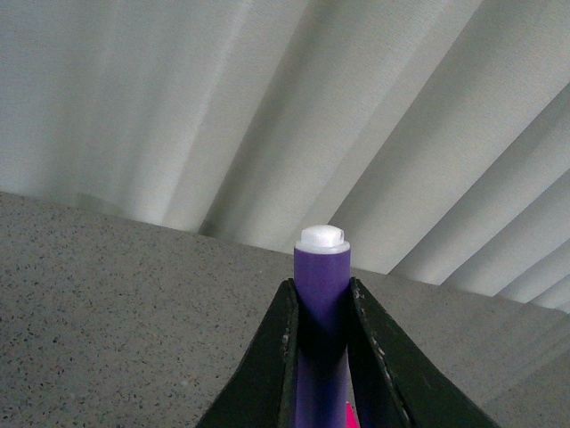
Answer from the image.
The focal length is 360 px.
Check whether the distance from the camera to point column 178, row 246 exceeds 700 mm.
No.

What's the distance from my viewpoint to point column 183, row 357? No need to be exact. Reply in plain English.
Somewhere near 290 mm.

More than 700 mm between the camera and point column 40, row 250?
No.

